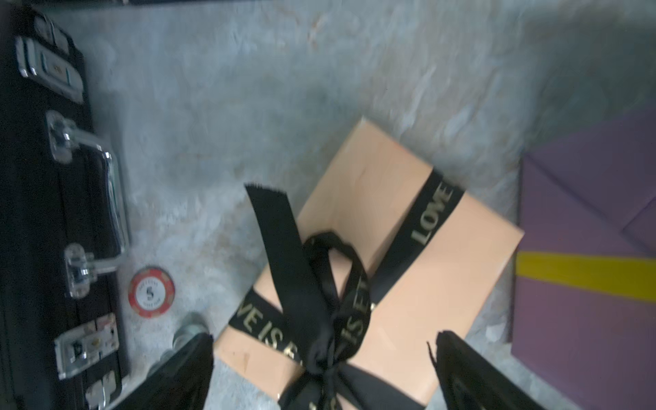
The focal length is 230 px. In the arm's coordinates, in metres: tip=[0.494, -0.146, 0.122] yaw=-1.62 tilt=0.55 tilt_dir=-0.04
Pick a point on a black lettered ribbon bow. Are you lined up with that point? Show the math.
Black lettered ribbon bow: pixel (326, 323)
Spot straight below the gripper: (324, 309)
Offset right in the image ≈ 0.001 m
Offset up in the image ≈ -0.007 m
Image right, in the arm's axes = (cos(yaw), sin(yaw)) = (cos(-1.62), sin(-1.62)) = (-0.049, -0.999)
Image up, in the arm's axes = (-sin(yaw), cos(yaw)) = (0.999, -0.049)
Move = offset right × image right + offset up × image up = 0.001 × (-0.049, -0.999) + (-0.007) × (0.999, -0.049) = (-0.007, -0.001) m
Target = tip + move = (0.494, -0.146) + (-0.007, -0.001) = (0.487, -0.147) m
Length of the move = √((-0.007)² + (-0.001)²) = 0.007 m
Lined up (within 0.02 m)? 0.007 < 0.02, so yes
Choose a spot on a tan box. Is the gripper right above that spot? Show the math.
Tan box: pixel (365, 192)
Spot straight below the gripper: (324, 309)
Offset right in the image ≈ 0.027 m
Offset up in the image ≈ 0.064 m
Image right, in the arm's axes = (cos(yaw), sin(yaw)) = (cos(-1.62), sin(-1.62)) = (-0.049, -0.999)
Image up, in the arm's axes = (-sin(yaw), cos(yaw)) = (0.999, -0.049)
Move = offset right × image right + offset up × image up = 0.027 × (-0.049, -0.999) + 0.064 × (0.999, -0.049) = (0.063, -0.030) m
Target = tip + move = (0.494, -0.146) + (0.063, -0.030) = (0.557, -0.176) m
Length of the move = √(0.063² + (-0.030)²) = 0.070 m
Lined up (within 0.02 m)? 0.070 ≥ 0.02, so no
